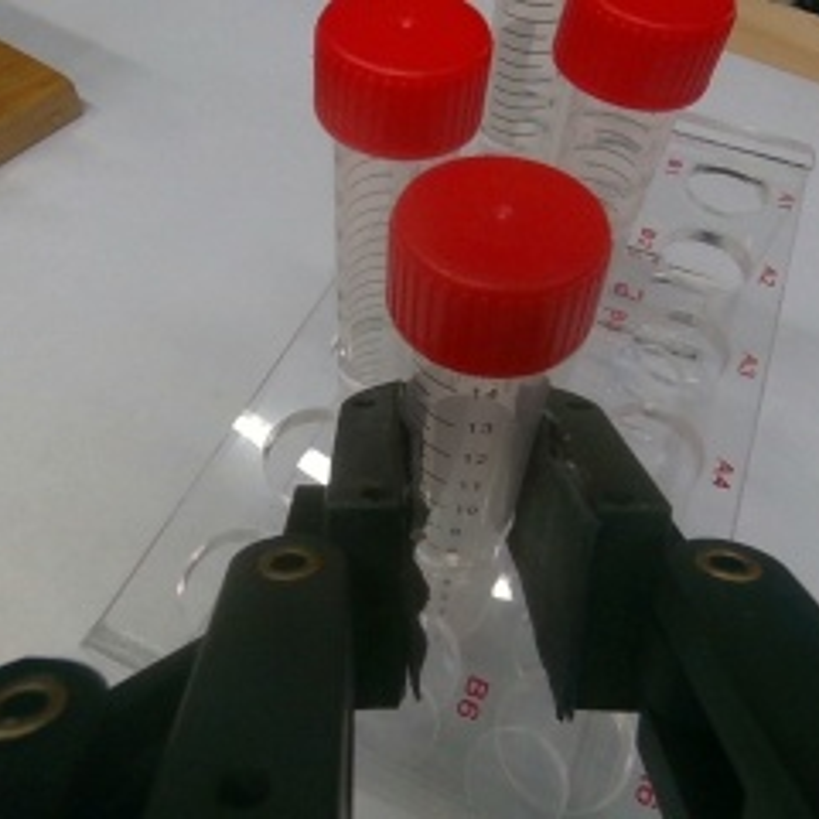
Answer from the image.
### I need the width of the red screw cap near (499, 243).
1.5 centimetres.

